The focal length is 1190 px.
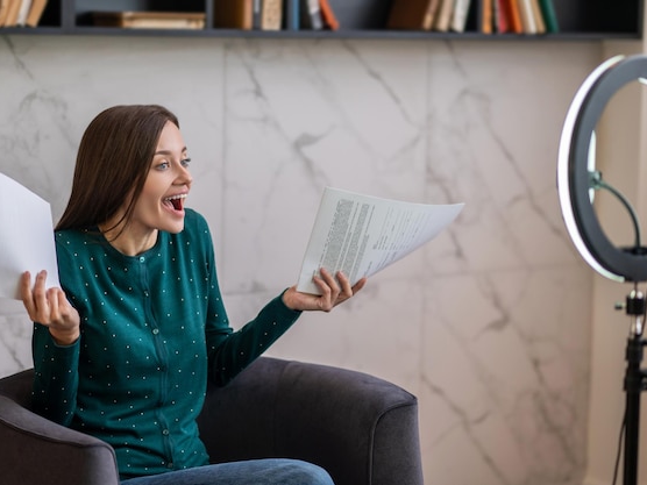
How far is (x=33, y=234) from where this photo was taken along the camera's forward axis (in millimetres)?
1791

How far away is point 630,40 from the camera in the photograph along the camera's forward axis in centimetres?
322

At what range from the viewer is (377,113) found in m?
2.96

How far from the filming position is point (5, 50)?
242 centimetres

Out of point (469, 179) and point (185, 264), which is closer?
point (185, 264)

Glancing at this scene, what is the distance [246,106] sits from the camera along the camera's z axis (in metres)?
2.76

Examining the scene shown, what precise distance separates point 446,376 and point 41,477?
1613 mm

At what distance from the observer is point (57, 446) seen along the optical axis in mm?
1745

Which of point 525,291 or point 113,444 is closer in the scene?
point 113,444

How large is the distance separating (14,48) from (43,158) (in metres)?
0.24

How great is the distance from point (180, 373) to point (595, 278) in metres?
1.67

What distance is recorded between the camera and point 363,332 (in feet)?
9.95

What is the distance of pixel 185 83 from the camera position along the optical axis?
8.74 ft

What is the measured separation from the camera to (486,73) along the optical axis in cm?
313

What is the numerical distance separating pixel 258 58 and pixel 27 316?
2.60 ft

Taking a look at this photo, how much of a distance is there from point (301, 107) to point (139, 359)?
1.02 m

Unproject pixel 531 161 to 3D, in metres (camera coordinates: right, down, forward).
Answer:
(0.57, -0.22, 3.25)

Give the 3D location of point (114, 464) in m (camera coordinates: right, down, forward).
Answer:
(-0.31, 0.33, 1.75)

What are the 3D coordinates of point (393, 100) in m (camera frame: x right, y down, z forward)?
(0.18, -0.36, 2.99)

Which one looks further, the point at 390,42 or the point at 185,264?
the point at 390,42

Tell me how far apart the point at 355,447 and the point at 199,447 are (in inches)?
11.3
